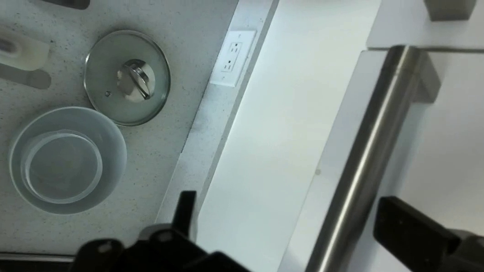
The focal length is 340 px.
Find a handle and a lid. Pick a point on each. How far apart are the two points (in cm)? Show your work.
Handle: pixel (409, 82), depth ≈ 14.1 cm
Lid: pixel (126, 79), depth ≈ 61.4 cm
Difference in the image plane ≈ 28.2 cm
Depth difference = 61.4 - 14.1 = 47.3 cm
Total distance = √(difference in the image plane² + depth difference²) = √(28.2² + 47.3²) = 55.1 cm
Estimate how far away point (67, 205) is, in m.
0.544
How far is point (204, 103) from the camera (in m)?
0.759
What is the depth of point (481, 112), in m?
0.145
